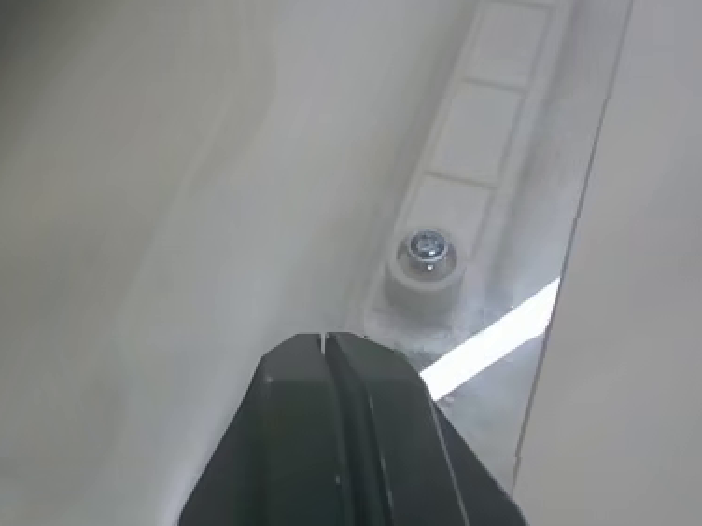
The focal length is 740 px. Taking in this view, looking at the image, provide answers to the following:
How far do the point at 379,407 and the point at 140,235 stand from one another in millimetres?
81

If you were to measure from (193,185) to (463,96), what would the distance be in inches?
2.12

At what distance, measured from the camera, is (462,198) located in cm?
12.7

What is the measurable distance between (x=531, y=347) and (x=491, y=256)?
0.055 ft

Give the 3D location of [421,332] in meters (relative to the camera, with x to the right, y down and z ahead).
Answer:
(0.010, 0.011, 0.114)

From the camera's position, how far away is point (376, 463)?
0.065 meters

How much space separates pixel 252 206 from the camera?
13.9cm

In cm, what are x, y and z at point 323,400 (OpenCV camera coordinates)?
(-0.3, 1.3, 7.2)

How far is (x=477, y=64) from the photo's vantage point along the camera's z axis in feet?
0.476

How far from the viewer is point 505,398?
0.107 metres

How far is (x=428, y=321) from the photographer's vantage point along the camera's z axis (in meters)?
0.114

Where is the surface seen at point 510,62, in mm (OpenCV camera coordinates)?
(30, -38, 144)

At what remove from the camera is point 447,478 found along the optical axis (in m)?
0.066

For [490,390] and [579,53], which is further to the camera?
[579,53]

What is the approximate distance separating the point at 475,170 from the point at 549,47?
34mm

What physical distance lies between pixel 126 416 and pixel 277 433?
0.190ft

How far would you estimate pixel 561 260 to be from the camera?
0.122m

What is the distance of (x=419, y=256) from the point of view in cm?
11.6

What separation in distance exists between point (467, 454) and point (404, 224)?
6.0 centimetres
